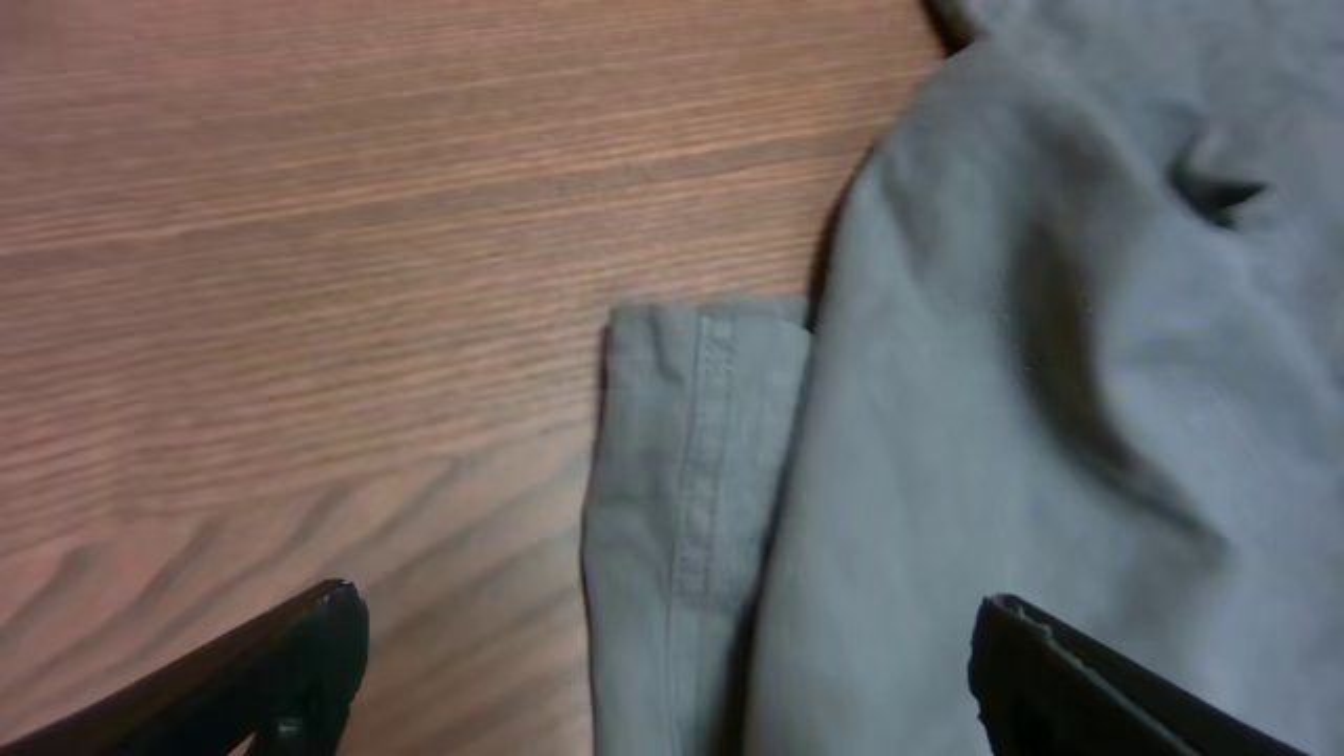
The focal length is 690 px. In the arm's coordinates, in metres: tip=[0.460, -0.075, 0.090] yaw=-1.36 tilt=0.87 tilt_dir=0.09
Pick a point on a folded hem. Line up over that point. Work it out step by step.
Folded hem: at (694, 484)
Spot straight below the gripper: (619, 645)
Error right in the picture ≈ 0.020 m
Error up in the picture ≈ 0.044 m
Picture right, in the arm's axes = (cos(yaw), sin(yaw)) = (cos(-1.36), sin(-1.36)) = (0.209, -0.978)
Picture up, in the arm's axes = (-sin(yaw), cos(yaw)) = (0.978, 0.209)
Move = error right · picture right + error up · picture up = 0.020 · (0.209, -0.978) + 0.044 · (0.978, 0.209) = (0.047, -0.010) m
Target = tip + move = (0.460, -0.075) + (0.047, -0.010) = (0.507, -0.085) m
Length of the move = √(0.047² + (-0.010)²) = 0.048 m
Lined up already (within 0.02 m)? 0.048 ≥ 0.02, so no
